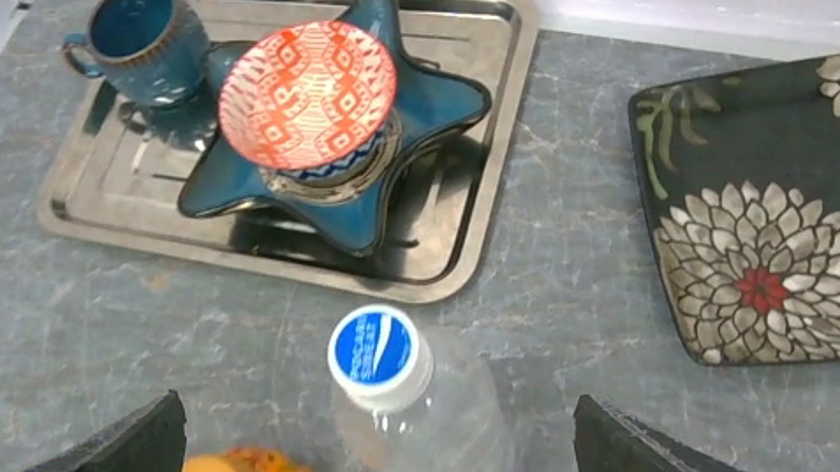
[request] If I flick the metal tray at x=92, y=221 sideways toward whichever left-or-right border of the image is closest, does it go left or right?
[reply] Left
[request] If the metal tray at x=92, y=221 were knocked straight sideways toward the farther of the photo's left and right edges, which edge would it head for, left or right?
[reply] Right
